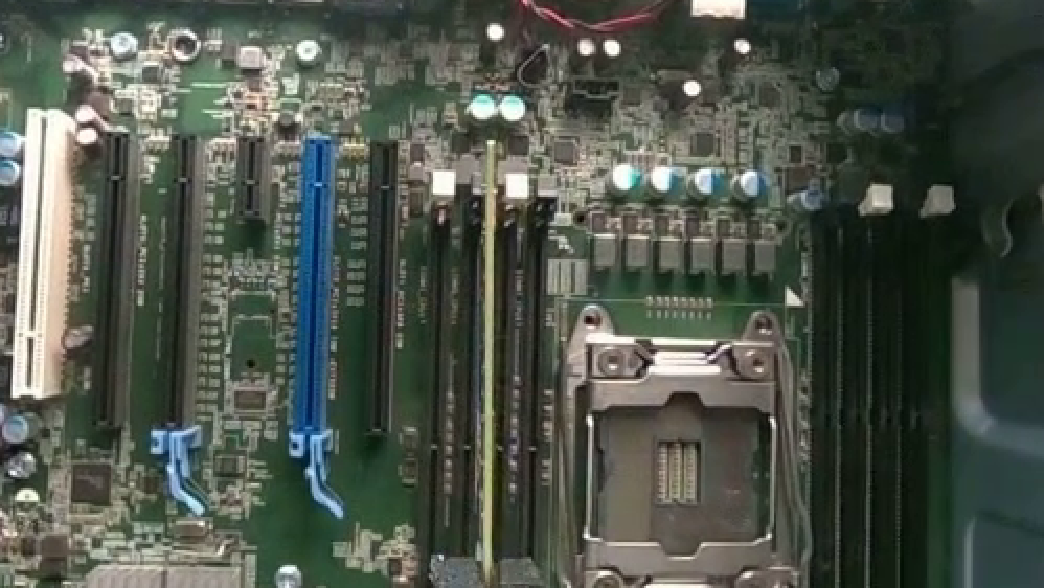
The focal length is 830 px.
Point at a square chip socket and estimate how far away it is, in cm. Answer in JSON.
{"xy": [678, 471], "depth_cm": 26.1}
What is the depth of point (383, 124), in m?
0.265
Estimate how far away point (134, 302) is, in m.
0.257
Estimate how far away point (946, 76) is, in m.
0.274
